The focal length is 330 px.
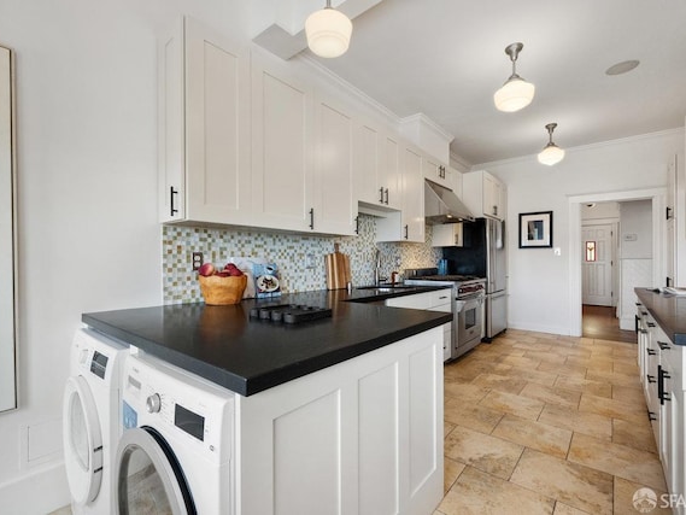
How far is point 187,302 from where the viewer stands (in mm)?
1919

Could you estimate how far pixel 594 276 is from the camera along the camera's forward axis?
25.0ft

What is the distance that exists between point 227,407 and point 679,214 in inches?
171

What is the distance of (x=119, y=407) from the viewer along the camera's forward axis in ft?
3.64

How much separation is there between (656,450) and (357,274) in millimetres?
2342

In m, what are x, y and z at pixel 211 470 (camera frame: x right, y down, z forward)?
(-0.28, 0.45, 0.71)

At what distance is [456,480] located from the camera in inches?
67.4

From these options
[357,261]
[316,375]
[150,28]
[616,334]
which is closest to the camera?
[316,375]

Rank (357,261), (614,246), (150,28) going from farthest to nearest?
(614,246), (357,261), (150,28)

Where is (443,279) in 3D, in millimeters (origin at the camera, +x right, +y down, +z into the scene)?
(1145, 248, 3748)

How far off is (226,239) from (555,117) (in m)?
3.83

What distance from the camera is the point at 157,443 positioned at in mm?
839

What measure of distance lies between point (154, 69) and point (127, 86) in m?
0.19

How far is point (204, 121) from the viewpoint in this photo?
1668 mm

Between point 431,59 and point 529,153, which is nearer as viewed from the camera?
point 431,59

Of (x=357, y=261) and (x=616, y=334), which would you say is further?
(x=616, y=334)

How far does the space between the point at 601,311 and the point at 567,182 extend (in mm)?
3703

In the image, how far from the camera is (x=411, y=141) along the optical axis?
11.7 feet

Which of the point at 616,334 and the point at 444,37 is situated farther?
the point at 616,334

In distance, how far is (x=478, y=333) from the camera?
397cm

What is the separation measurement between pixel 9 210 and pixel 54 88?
59cm

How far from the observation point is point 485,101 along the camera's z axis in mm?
3362

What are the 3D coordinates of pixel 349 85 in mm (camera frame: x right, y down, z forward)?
(58, -1579, 3023)
